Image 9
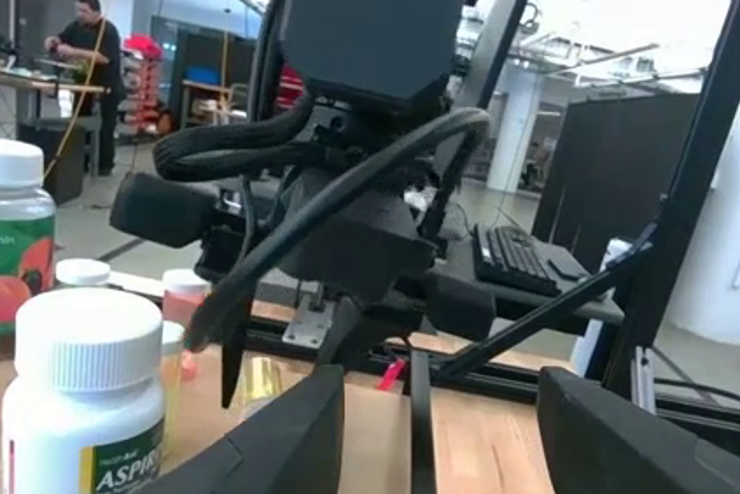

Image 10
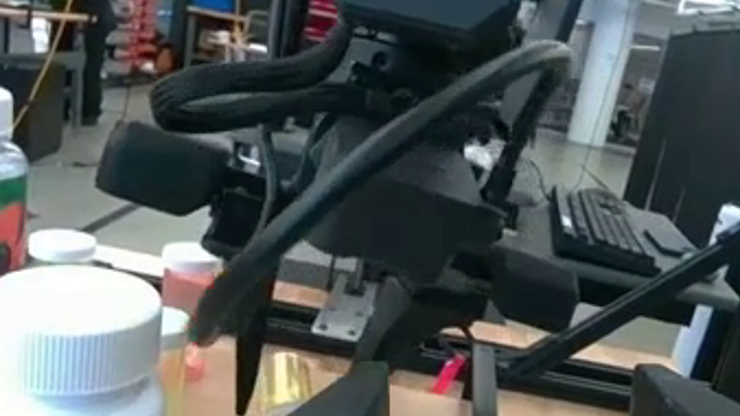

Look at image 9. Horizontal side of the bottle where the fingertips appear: right
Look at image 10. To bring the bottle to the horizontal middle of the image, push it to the right.
